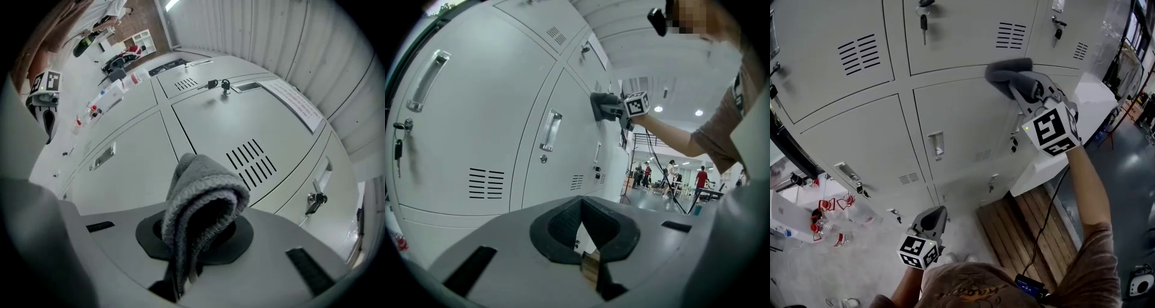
The camera sees the cloth at x=599, y=107 at a depth of 37.4 cm.
The camera sees pixel x=555, y=189 at a depth of 27.0 cm.
The camera sees pixel x=513, y=156 at a depth of 16.3 cm.
The camera sees pixel x=518, y=130 at a depth of 16.5 cm.
The camera sees pixel x=583, y=165 at a depth of 36.8 cm.
The camera sees pixel x=630, y=81 at a depth of 323.6 cm.
From the viewpoint of this photo, pixel x=497, y=118 is 12.8 cm away.
Straight-line distance, pixel x=518, y=130 to the cloth at x=599, y=107: 34.0 cm.
